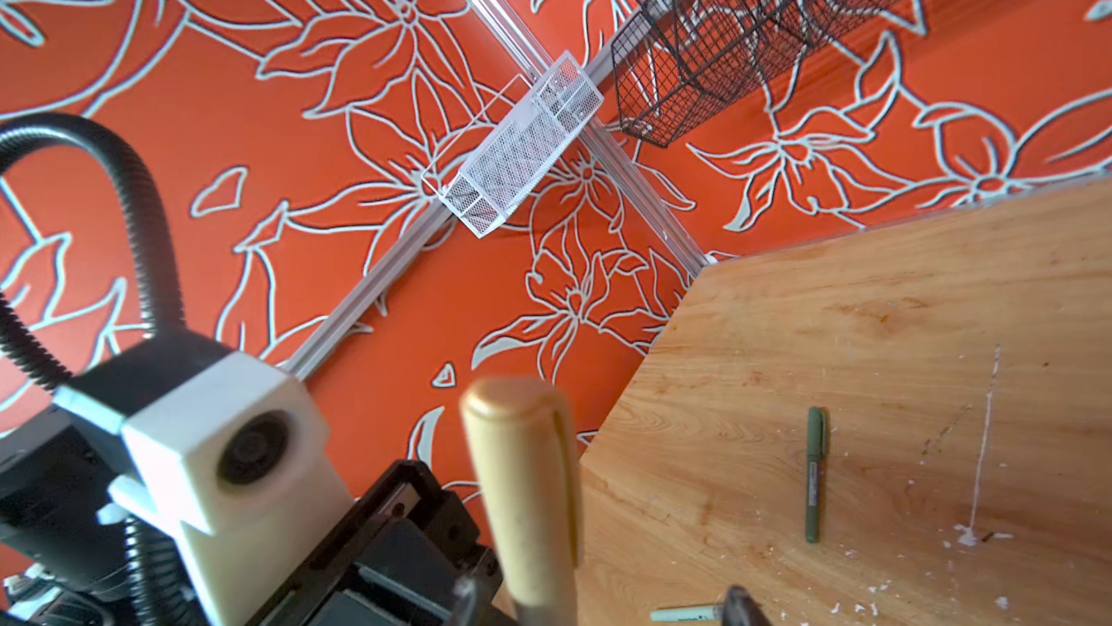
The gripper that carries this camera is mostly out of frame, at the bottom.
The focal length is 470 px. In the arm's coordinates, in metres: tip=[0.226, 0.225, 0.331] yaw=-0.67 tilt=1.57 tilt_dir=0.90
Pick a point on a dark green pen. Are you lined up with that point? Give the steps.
Dark green pen: pixel (813, 476)
Spot straight below the gripper: (600, 612)
Error right in the picture ≈ 0.002 m
Error up in the picture ≈ 0.284 m
Picture right, in the arm's axes = (cos(yaw), sin(yaw)) = (cos(-0.67), sin(-0.67)) = (0.784, -0.621)
Picture up, in the arm's axes = (-sin(yaw), cos(yaw)) = (0.621, 0.784)
Move = error right × picture right + error up × picture up = 0.002 × (0.784, -0.621) + 0.284 × (0.621, 0.784) = (0.178, 0.221) m
Goal = tip + move = (0.226, 0.225) + (0.178, 0.221) = (0.404, 0.446) m
Length of the move = √(0.178² + 0.221²) = 0.284 m
Lined up (within 0.02 m)? 0.284 ≥ 0.02, so no
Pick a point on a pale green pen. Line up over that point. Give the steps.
Pale green pen: pixel (688, 614)
Spot straight below the gripper: (600, 612)
Error right in the picture ≈ -0.166 m (as if seen from straight overhead; perspective puts the point's pixel right of the landing spot)
Error up in the picture ≈ 0.235 m
Picture right, in the arm's axes = (cos(yaw), sin(yaw)) = (cos(-0.67), sin(-0.67)) = (0.784, -0.621)
Picture up, in the arm's axes = (-sin(yaw), cos(yaw)) = (0.621, 0.784)
Move = error right × picture right + error up × picture up = -0.166 × (0.784, -0.621) + 0.235 × (0.621, 0.784) = (0.016, 0.287) m
Goal = tip + move = (0.226, 0.225) + (0.016, 0.287) = (0.242, 0.512) m
Length of the move = √(0.016² + 0.287²) = 0.287 m
Already lined up (within 0.02 m)? 0.287 ≥ 0.02, so no
